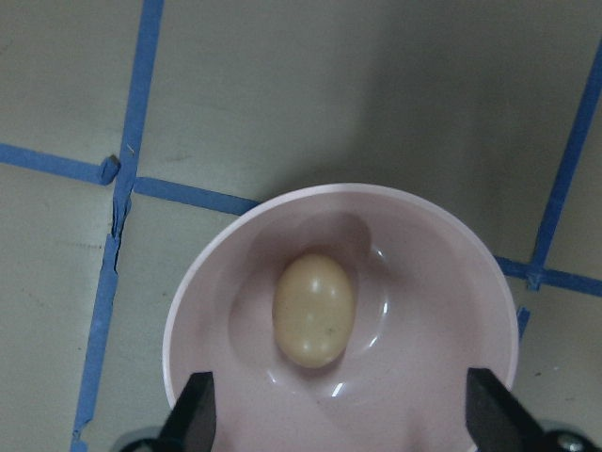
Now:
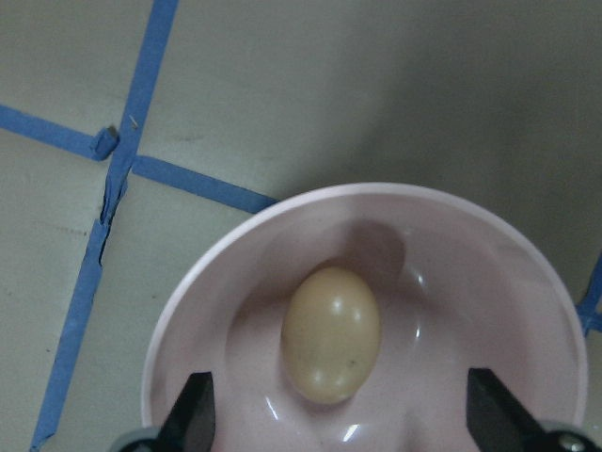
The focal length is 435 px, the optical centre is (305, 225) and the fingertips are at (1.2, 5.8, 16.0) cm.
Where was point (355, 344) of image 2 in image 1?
[333, 315]
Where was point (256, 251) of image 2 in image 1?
[244, 246]
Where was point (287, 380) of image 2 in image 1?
[281, 351]
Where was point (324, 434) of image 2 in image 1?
[319, 394]
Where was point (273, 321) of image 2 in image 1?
[266, 303]
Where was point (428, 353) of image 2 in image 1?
[397, 317]
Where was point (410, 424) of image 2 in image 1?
[389, 378]
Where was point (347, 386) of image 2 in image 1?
[331, 350]
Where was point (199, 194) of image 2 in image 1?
[193, 204]
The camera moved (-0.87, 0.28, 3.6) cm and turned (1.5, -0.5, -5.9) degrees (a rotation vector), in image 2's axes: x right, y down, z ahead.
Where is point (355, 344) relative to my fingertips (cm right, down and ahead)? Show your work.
Same point in image 1: (333, 315)
Lens distortion: small
With the camera's turn undone = (333, 315) rotated by (-1.5, 0.5, 5.9) degrees = (327, 330)
Parallax in x = 327 - 355 = -28 px
Pixels from centre = 327 - 305 = 22 px
Depth = (focal length * move right - pixels from centre * move ahead) / parallax = (435 * (-0.87) - 22 * 3.6) / (-28) = (-378.45 - 79.2) / (-28) = -457.65 / (-28) = 16.3 cm
Right of the camera = (x - centre x) * depth / focal length = (355 - 305) * 16.3 / 435 = 1.9 cm
Down from the camera = (y - centre y) * depth / focal length = (344 - 225) * 16.3 / 435 = 4.5 cm
Offset = (right, down, depth) - fingertips = (1.9, 4.5, 16.3) - (1.2, 5.8, 16.0) = (0.7, -1.3, 0.3) cm
Would closing now pinch that exact spot? maybe
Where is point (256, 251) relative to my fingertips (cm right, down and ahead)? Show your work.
Same point in image 1: (244, 246)
Lens distortion: small, but the point shifts too little to triangulate reliably
Depth ≈ 16.8 cm
Right of the camera = (x - centre x) * depth / focal length = (256 - 305) * 16.8 / 435 = -1.9 cm
Down from the camera = (y - centre y) * depth / focal length = (251 - 225) * 16.8 / 435 = 1.0 cm
Offset = (right, down, depth) - fingertips = (-1.9, 1.0, 16.8) - (1.2, 5.8, 16.0) = (-3.1, -4.8, 0.8) cm
Would closing now pinch that exact spot? no
